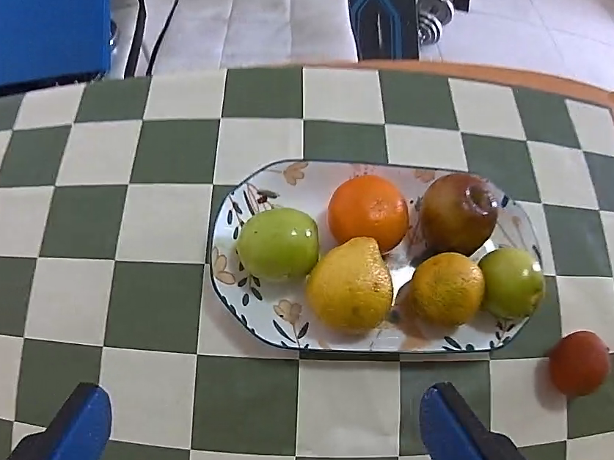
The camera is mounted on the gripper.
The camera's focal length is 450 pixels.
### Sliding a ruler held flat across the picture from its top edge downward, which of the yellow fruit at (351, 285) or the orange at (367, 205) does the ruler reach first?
the orange

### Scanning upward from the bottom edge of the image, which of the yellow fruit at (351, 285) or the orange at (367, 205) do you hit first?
the yellow fruit

